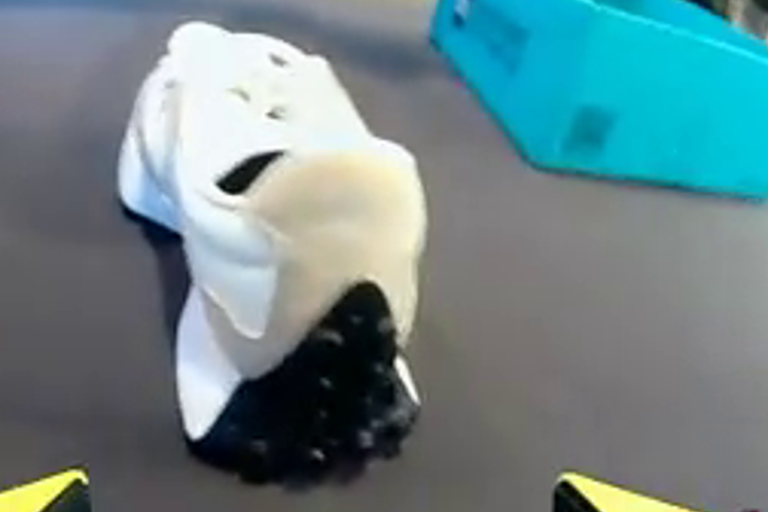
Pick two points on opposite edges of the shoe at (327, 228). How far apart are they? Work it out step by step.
Physical span ≈ 8.2 cm
Edges: (190, 266), (422, 202)
Apparent span = √((422 − 190)² + (266 − 202)²) = 241 px
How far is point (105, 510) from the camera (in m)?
0.202
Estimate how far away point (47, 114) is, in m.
0.448
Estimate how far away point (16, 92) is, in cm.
47.4
